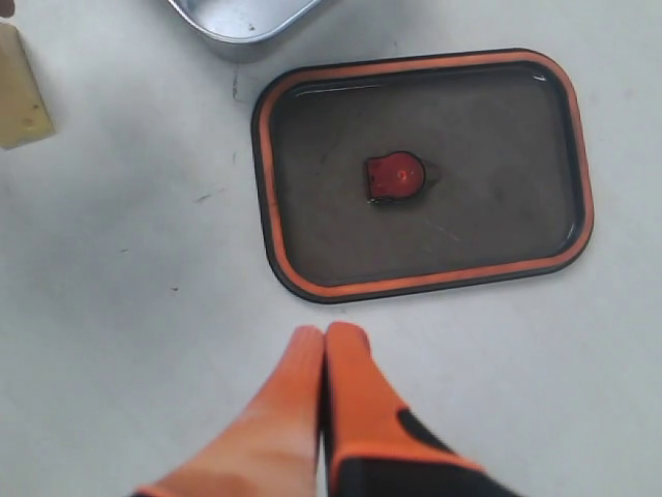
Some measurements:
Prompt: What is the true 3D distance from pixel (22, 291) to pixel (190, 103) in cm?
Response: 15.4 cm

Prompt: Report the depth value at pixel (283, 391). I need it in cm.
Response: 8.5 cm

Prompt: Let me know the depth of pixel (175, 464). I need it in cm.
Response: 31.4 cm

